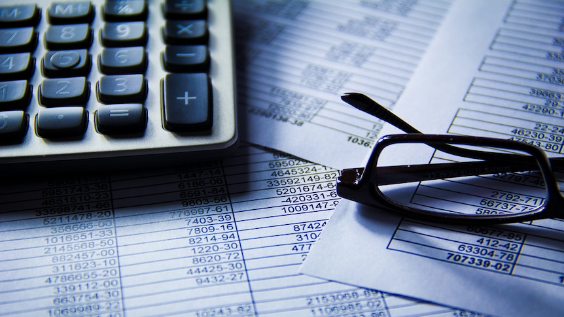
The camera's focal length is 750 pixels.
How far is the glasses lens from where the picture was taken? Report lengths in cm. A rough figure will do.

That's 23 cm.

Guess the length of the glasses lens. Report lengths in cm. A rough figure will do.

Probably 5 cm.

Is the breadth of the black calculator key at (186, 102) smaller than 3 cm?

yep

